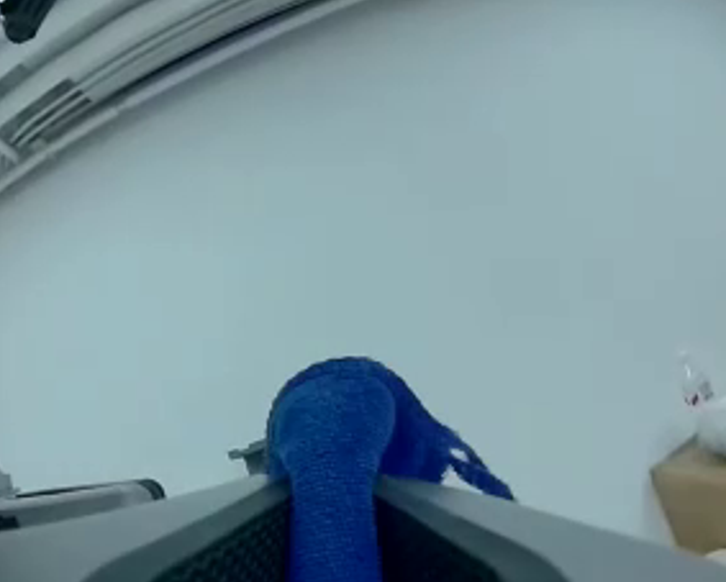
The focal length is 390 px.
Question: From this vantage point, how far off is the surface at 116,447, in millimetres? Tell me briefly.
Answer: The range from the camera to the surface at 116,447 is 979 mm.

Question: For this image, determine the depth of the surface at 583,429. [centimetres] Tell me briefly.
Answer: The surface at 583,429 lies at roughly 86.7 cm from the camera.

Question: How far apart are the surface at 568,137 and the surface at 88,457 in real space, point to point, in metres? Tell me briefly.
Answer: Measured in 3D, the distance from the surface at 568,137 to the surface at 88,457 is 1.835 m.

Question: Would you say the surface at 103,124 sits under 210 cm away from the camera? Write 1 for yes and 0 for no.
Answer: 1

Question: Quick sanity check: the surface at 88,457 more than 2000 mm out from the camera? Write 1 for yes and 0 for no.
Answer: 0

